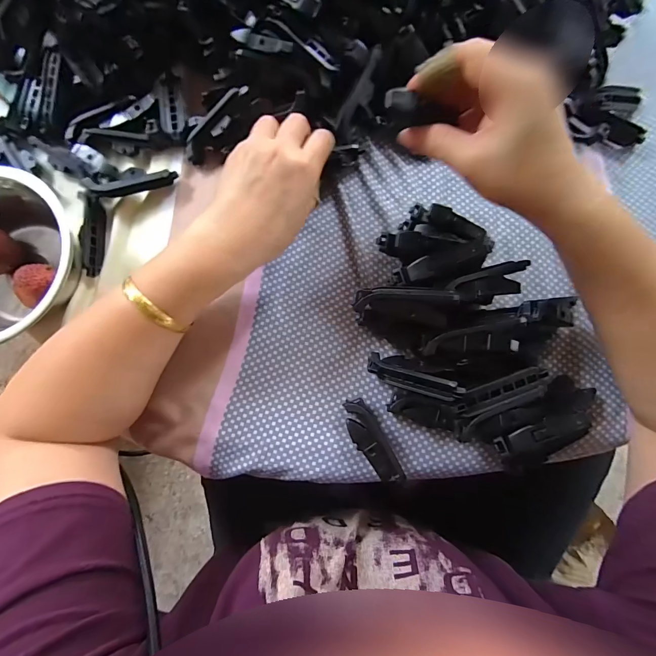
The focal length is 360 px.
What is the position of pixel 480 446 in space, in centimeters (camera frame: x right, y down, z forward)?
(12.0, 9.3, 28.0)

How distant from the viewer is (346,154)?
300mm

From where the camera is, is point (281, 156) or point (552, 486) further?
point (552, 486)

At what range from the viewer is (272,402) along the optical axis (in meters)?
0.28

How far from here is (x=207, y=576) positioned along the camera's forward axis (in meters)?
0.27

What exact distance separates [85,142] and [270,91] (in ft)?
0.56

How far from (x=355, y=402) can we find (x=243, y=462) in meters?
0.10

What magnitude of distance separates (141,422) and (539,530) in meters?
0.52

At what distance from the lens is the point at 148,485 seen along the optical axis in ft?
3.42

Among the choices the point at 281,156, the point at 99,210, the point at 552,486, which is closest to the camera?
the point at 281,156

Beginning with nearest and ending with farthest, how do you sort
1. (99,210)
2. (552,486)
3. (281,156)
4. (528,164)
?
1. (528,164)
2. (281,156)
3. (99,210)
4. (552,486)

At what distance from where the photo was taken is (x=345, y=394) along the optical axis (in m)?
0.29

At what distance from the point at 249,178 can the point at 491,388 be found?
220 mm

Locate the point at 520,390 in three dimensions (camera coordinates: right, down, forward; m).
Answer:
(0.135, 0.044, 0.251)

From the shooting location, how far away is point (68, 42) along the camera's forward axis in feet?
0.94

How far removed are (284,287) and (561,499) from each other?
1.487ft

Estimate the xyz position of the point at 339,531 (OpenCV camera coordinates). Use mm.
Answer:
(10, 174, 306)

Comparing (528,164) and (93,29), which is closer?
(528,164)

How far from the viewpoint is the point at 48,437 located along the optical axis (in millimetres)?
250

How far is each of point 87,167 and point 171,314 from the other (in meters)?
0.18

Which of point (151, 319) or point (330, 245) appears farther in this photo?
point (330, 245)

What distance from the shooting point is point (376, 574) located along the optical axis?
0.893 ft

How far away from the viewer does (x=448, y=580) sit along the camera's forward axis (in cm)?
25.2
